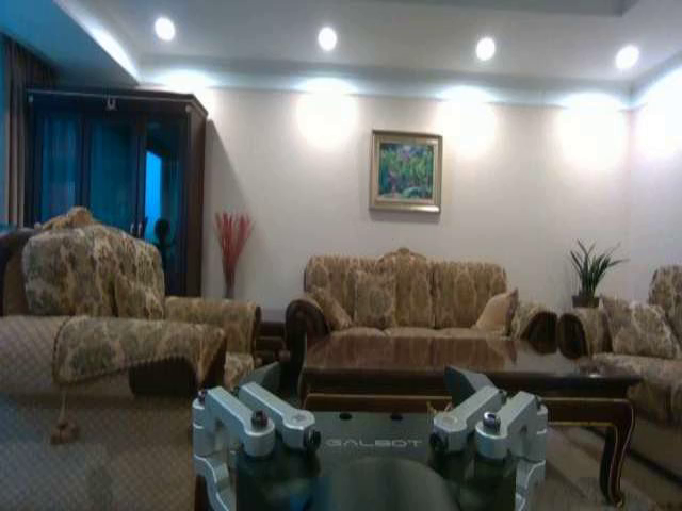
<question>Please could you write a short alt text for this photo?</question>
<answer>A robot gripper in front of a living room with patterned sofas, a dark wooden coffee table and a picture on the wall.</answer>
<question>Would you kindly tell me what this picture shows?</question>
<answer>It shows a living room with patterned sofas around a dark polished table, a tall dark cabinet, a framed picture, plant-like decorations and ceiling spotlights, with a silver and black gripper in the foreground.</answer>
<question>From this photo, how wide is the framed painting seen at (406, 169)?</question>
<answer>around 0.79 meters</answer>
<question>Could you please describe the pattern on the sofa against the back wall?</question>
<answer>The sofa has a floral or leafy pattern in beige and brown tones.</answer>
